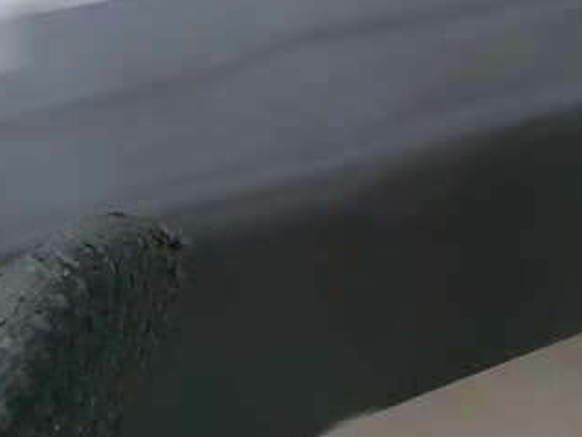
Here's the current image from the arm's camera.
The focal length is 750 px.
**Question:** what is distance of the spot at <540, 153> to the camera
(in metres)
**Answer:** ~0.248 m.

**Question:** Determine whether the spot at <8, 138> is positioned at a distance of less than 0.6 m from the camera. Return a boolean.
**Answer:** True

